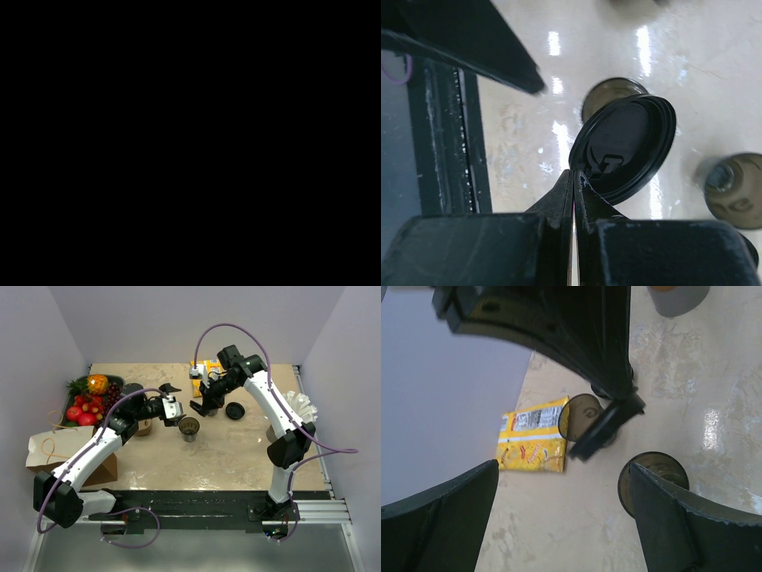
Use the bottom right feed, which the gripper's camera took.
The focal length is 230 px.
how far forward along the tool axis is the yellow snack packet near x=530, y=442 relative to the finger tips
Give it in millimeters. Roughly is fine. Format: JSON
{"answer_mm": 266}
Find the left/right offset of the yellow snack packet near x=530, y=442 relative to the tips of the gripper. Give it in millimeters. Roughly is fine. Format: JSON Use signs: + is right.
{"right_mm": -97}
